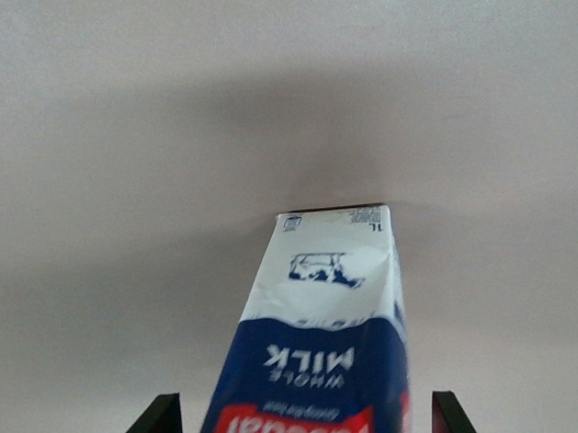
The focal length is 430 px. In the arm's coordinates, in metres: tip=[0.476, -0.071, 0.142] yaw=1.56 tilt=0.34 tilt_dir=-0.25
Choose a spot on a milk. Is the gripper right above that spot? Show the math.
Milk: at (323, 354)
Going straight down, the gripper lands at: (334, 240)
Error right in the image ≈ 0.006 m, ignoring height (the point only appears left of the landing spot because of the viewpoint)
Error up in the image ≈ 0.014 m, ignoring height (the point only appears below the landing spot because of the viewpoint)
Image right, in the arm's axes = (cos(yaw), sin(yaw)) = (cos(1.56), sin(1.56)) = (0.011, 1.000)
Image up, in the arm's axes = (-sin(yaw), cos(yaw)) = (-1.000, 0.011)
Move = error right × image right + error up × image up = 0.006 × (0.011, 1.000) + 0.014 × (-1.000, 0.011) = (-0.014, 0.006) m
New position = tip + move = (0.476, -0.071) + (-0.014, 0.006) = (0.462, -0.065) m
Distance to move = √((-0.014)² + 0.006²) = 0.015 m
Lined up (within 0.02 m)? 0.015 < 0.02, so yes
